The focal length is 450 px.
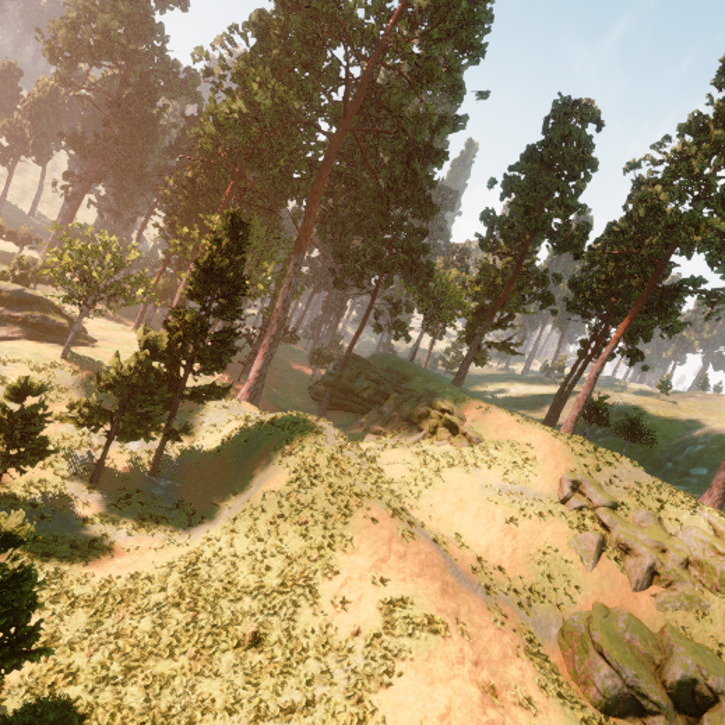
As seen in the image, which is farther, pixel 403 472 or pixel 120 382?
pixel 403 472

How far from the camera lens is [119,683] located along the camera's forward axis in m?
14.3

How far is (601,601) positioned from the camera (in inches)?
868

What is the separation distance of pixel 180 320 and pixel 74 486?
32.8 ft

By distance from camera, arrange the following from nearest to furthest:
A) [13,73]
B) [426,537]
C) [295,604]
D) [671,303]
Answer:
1. [295,604]
2. [426,537]
3. [671,303]
4. [13,73]

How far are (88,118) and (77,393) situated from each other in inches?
2611

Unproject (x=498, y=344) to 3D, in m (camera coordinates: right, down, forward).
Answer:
(17.40, -2.38, 56.47)

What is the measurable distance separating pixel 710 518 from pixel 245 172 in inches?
2116

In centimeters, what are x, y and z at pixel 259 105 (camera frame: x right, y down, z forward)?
(-987, -2471, 4199)

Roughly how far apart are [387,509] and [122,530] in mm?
12692

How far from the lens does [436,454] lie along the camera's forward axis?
30.6 meters

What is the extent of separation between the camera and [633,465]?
27614 mm

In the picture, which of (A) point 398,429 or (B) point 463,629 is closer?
(B) point 463,629

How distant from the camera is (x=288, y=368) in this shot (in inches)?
2504

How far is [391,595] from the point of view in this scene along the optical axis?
1788 cm

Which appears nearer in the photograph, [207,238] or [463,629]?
[463,629]

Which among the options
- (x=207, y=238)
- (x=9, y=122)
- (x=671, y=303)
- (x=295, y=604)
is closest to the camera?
(x=295, y=604)

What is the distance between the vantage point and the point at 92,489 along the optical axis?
24197 mm

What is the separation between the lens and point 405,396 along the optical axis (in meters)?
41.8

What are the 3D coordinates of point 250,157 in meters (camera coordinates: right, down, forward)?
(-9.80, -18.14, 38.85)

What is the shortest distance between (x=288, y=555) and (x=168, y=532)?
7.42m

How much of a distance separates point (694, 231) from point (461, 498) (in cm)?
2414

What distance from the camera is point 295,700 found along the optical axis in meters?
14.2
